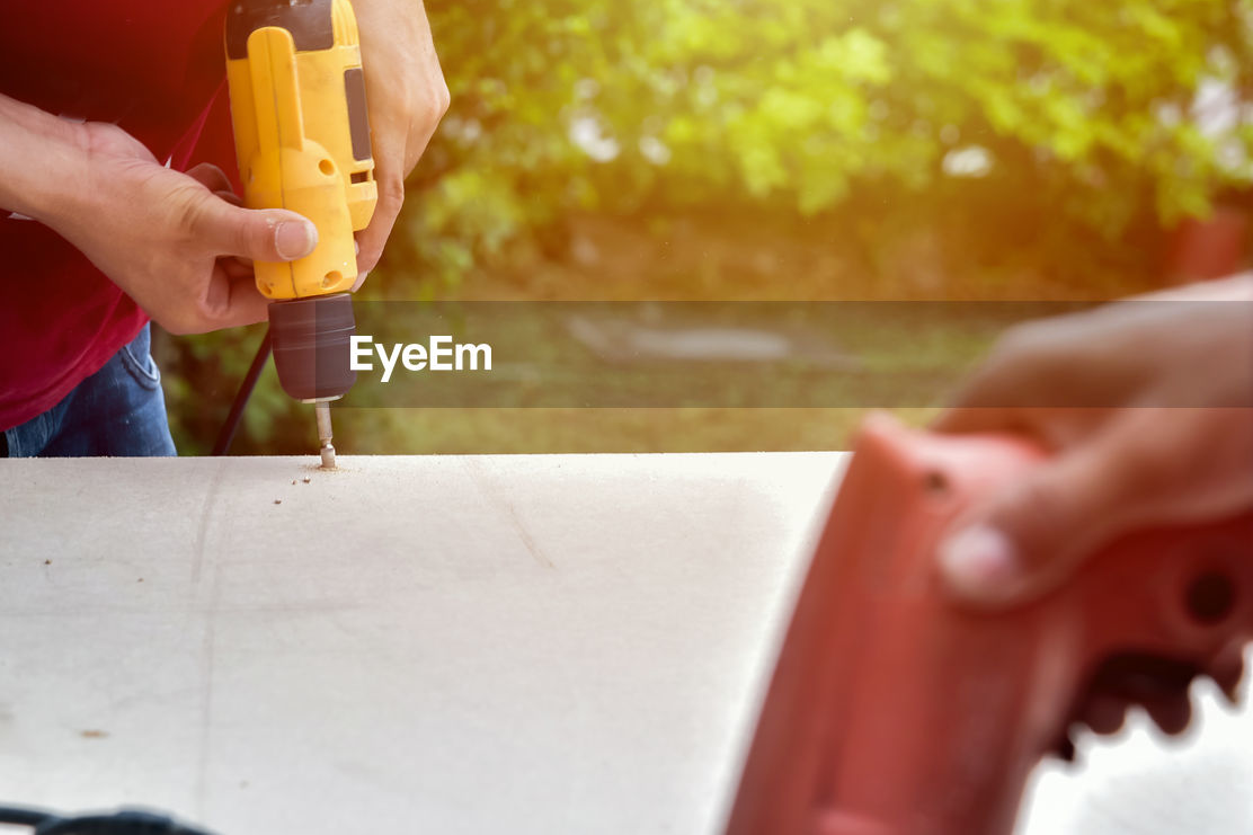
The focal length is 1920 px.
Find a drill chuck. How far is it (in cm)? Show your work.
Location: (313, 345)
Edges: (309, 298), (317, 399)
Size in the image = sqrt((317 - 309)^2 + (399 - 298)^2) = 101 px
Real size ≈ 5.5 cm
Distance = focal length * real size / size in the image = 1920 * 5.5 / 101 = 104.6 cm
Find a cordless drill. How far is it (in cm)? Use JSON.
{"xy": [304, 167], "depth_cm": 100.2}
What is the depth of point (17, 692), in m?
0.802
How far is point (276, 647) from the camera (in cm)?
84.0
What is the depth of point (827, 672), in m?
0.670
